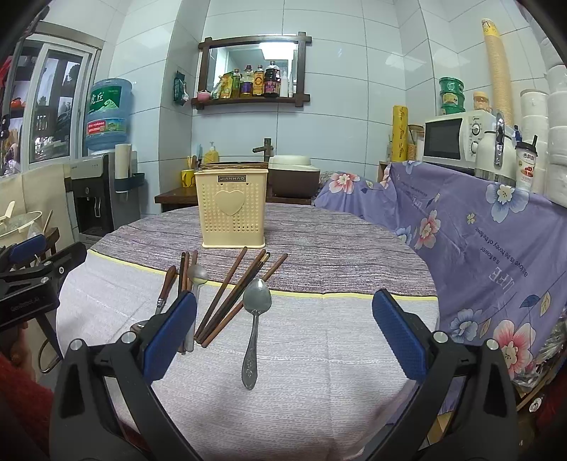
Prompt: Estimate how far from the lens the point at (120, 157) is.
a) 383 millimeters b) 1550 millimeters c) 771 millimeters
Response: c) 771 millimeters

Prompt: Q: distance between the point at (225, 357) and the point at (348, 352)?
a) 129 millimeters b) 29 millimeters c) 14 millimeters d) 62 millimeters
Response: a) 129 millimeters

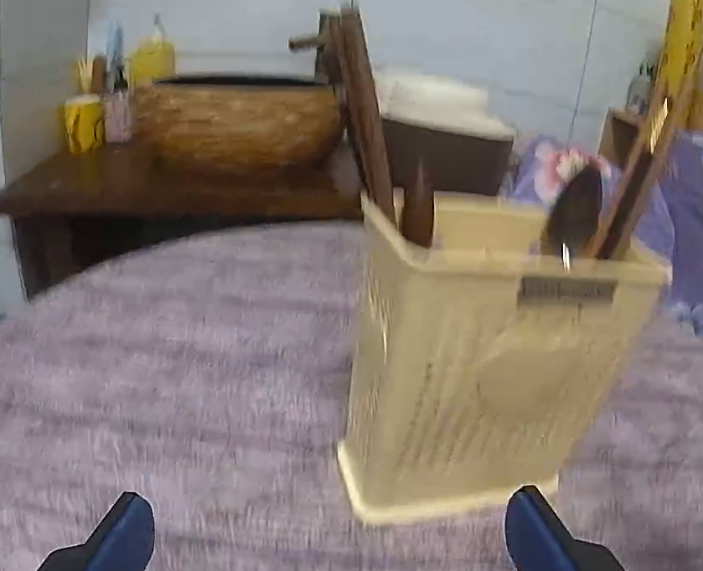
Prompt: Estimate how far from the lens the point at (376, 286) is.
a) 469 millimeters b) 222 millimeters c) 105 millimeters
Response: b) 222 millimeters

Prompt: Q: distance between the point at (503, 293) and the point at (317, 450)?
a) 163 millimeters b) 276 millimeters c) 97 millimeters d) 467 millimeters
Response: a) 163 millimeters

